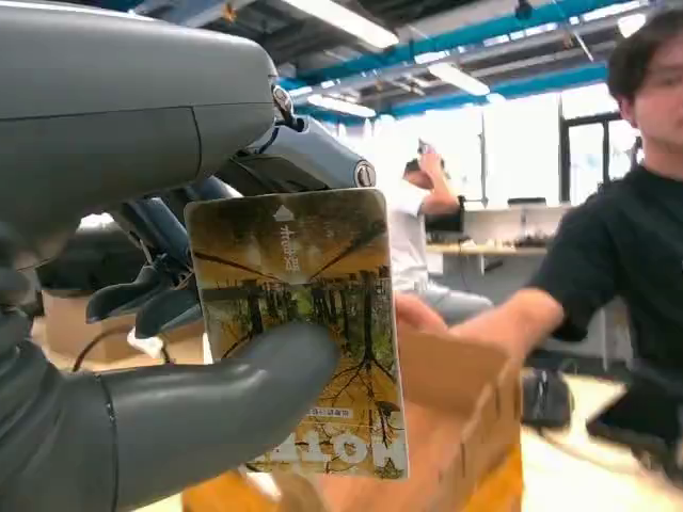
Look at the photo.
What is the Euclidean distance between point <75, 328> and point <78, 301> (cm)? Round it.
5 centimeters
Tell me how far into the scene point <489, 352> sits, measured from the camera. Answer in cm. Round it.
35 centimeters
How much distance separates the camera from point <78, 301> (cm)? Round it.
79 centimeters
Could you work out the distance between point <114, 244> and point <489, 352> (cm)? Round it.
66 centimeters
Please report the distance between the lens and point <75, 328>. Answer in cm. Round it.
80 centimeters
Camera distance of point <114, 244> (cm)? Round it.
78 centimeters
